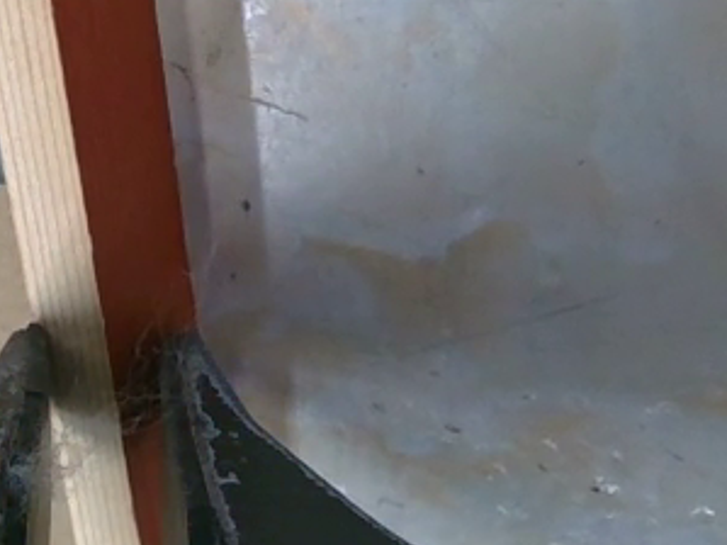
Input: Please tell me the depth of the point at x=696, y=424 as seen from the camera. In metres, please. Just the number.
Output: 0.123
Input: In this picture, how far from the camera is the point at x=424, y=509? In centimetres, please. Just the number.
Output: 14.6
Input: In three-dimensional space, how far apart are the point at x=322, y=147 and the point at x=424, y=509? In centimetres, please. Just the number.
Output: 5.1
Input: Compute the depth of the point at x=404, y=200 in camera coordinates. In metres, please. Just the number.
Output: 0.128
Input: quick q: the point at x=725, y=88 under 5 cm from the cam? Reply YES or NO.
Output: NO.
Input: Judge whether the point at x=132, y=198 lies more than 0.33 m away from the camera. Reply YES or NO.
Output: NO.
